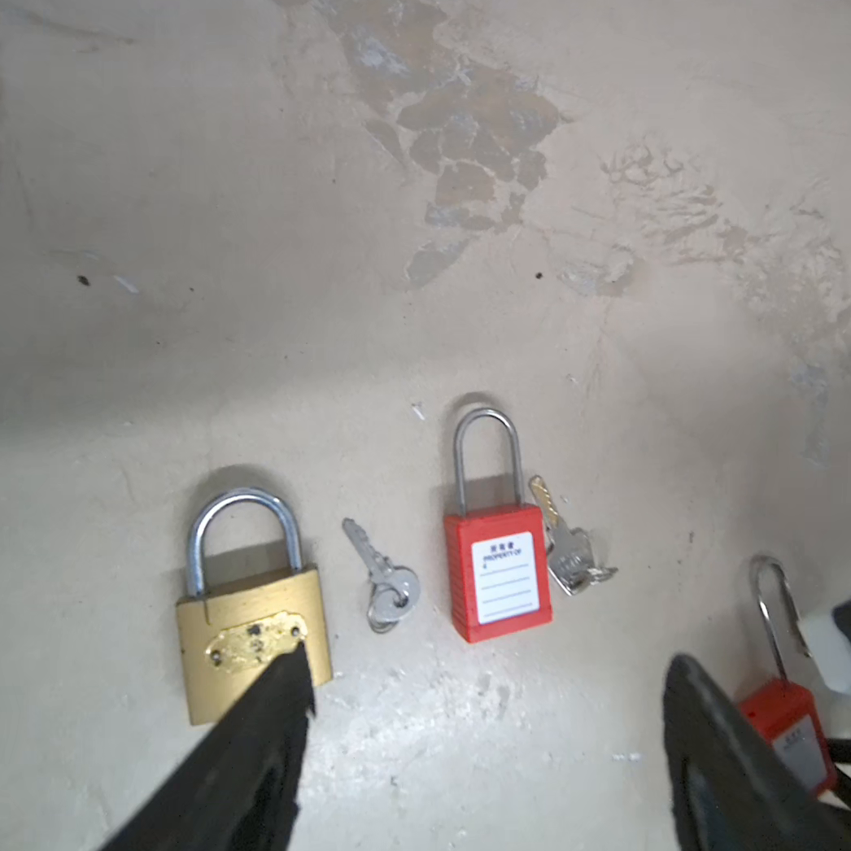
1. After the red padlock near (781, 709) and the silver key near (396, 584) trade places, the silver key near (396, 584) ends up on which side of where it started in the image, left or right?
Right.
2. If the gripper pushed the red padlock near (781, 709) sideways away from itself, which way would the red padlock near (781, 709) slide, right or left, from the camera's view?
Right.
